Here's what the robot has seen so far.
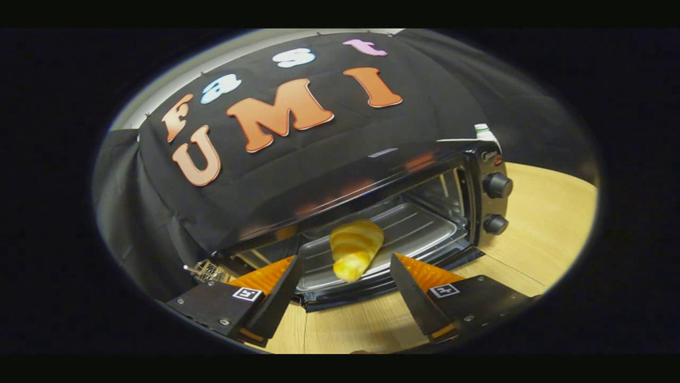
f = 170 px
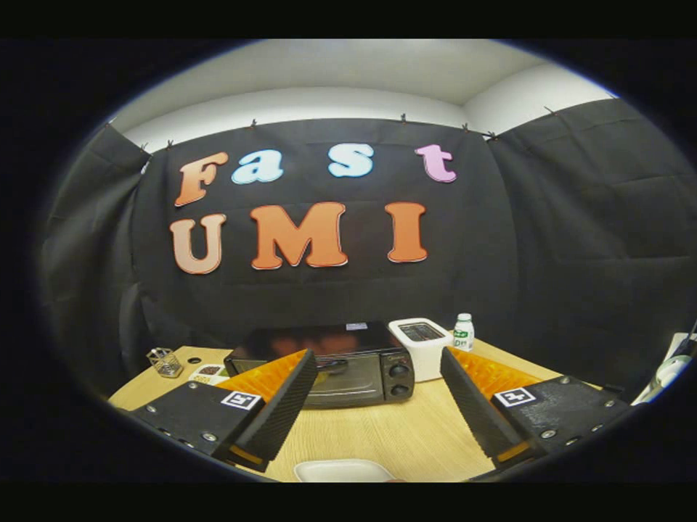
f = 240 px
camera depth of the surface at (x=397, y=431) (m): 0.316
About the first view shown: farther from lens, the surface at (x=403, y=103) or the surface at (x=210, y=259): surface at (x=403, y=103)
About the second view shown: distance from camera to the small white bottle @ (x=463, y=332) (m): 0.538
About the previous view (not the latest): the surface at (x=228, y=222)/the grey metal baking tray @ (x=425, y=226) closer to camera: grey metal baking tray @ (x=425, y=226)
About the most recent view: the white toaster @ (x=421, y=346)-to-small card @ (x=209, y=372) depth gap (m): 0.106
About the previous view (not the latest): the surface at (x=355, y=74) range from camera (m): 0.563
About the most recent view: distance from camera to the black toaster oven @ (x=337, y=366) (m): 0.372
